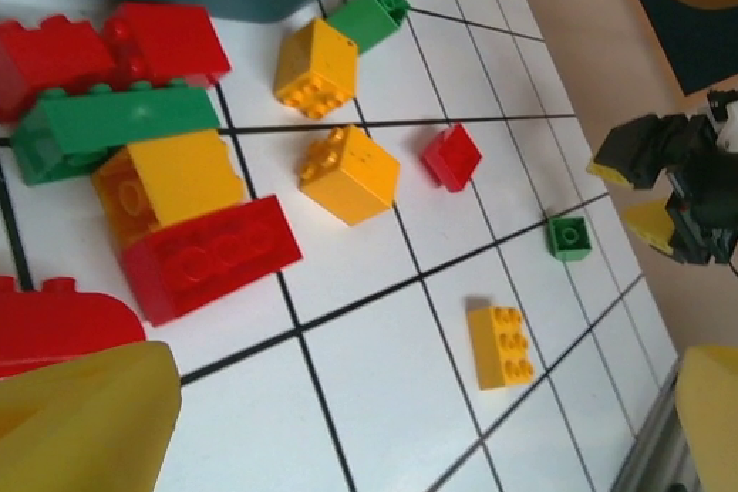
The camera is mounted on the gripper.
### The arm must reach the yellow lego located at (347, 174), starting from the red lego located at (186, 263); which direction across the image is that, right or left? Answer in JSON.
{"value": "right"}

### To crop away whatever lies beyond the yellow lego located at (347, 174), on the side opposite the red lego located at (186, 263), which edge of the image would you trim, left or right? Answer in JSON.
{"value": "right"}

